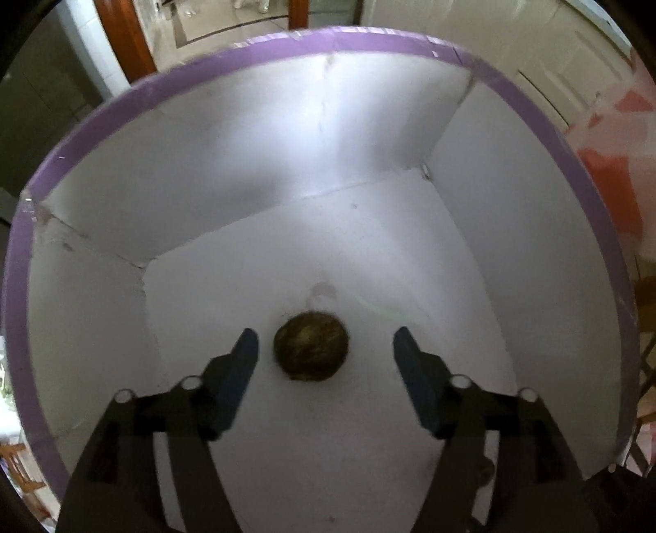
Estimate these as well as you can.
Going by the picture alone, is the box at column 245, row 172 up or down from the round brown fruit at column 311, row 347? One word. up
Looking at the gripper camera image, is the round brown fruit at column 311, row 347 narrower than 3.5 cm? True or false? false
